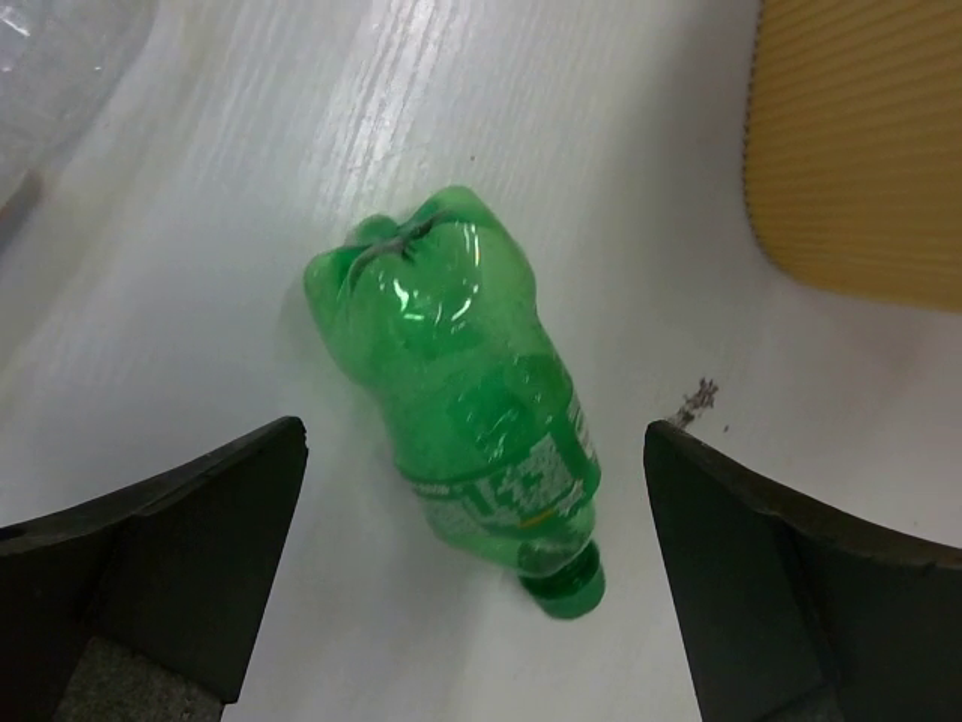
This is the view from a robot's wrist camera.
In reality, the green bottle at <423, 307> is 2.2 inches wide.
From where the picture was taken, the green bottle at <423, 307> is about 5.9 inches away.
